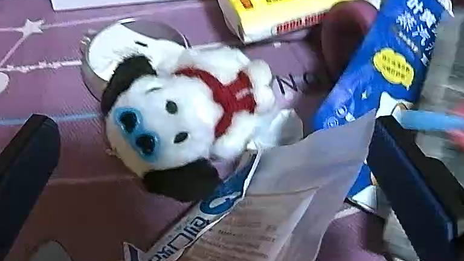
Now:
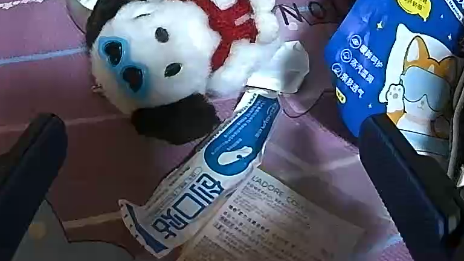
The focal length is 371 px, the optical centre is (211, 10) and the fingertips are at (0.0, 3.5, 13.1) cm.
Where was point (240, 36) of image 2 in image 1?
[241, 108]
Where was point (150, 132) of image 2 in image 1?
[160, 191]
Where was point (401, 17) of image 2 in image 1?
[384, 86]
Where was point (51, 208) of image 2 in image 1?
[67, 253]
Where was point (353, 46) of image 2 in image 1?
[339, 115]
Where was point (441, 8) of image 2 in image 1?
[422, 75]
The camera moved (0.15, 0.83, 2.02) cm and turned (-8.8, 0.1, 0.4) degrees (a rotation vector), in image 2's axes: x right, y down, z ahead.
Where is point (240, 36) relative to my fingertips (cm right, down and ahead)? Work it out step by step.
In image 1: (241, 108)
Lens distortion: too large to triangulate
Estimated depth ≈ 14.6 cm
Right of the camera = (x - centre x) * depth / focal length = (240 - 211) * 14.6 / 371 = 1.1 cm
Down from the camera = (y - centre y) * depth / focal length = (36 - 10) * 14.6 / 371 = 1.0 cm
Offset = (right, down, depth) - fingertips = (1.1, 1.0, 14.6) - (0.0, 3.5, 13.1) = (1.1, -2.5, 1.5) cm
Between the fingers? no
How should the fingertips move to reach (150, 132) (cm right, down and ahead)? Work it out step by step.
In image 1: (160, 191)
Lens distortion: too large to triangulate
Estimated depth ≈ 13.7 cm
Right of the camera ≈ -2.3 cm
Down from the camera ≈ 4.7 cm
Offset = (right, down, depth) - fingertips = (-2.3, 4.7, 13.7) - (0.0, 3.5, 13.1) = (-2.3, 1.2, 0.6) cm
Between the fingers? maybe
